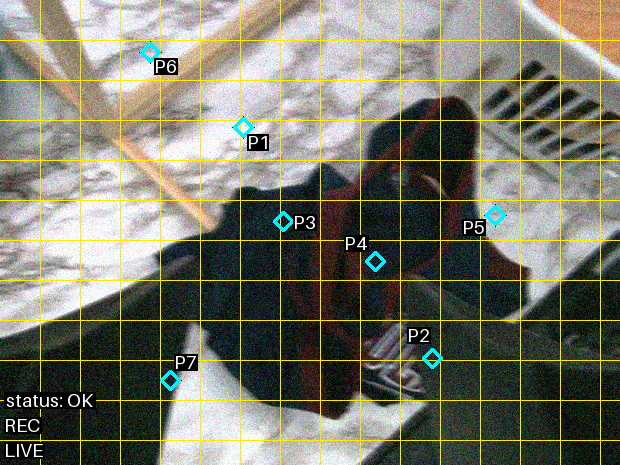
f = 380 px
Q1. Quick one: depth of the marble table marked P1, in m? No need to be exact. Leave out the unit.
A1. 0.41

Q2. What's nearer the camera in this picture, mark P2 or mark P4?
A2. mark P2

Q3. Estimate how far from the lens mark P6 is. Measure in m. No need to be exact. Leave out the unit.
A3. 0.40

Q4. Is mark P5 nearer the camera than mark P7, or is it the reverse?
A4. mark P7

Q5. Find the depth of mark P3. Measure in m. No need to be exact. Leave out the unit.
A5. 0.31

